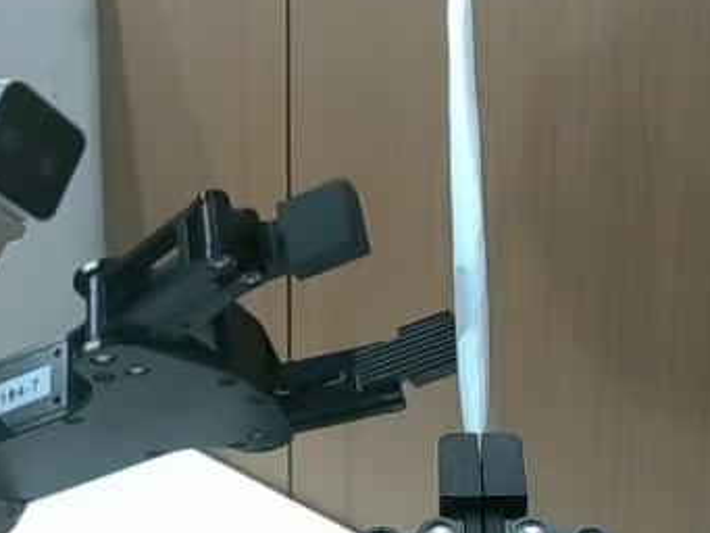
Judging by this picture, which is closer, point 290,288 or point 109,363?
point 109,363

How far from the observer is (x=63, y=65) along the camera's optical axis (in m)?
0.887

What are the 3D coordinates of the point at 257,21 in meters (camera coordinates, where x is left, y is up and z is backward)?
(0.082, 0.207, -0.703)

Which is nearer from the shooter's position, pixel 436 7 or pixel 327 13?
pixel 436 7

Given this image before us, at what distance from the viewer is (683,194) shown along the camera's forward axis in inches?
16.90

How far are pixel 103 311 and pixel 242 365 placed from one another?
4.0cm

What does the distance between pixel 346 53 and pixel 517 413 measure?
296mm

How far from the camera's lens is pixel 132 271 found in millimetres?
200

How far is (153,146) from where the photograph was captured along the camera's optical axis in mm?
860

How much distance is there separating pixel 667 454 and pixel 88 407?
34.8cm

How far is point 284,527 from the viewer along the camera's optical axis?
0.680 metres

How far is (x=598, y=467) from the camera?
0.488 metres

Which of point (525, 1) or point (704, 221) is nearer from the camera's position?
point (704, 221)

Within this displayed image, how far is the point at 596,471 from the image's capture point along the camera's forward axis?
0.490 metres

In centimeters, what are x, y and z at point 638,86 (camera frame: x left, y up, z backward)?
(-15.8, 10.0, -44.4)

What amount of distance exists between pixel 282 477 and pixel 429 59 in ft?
1.312

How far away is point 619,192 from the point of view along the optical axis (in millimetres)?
459

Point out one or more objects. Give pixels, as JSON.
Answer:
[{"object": "straw", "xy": [467, 190]}]
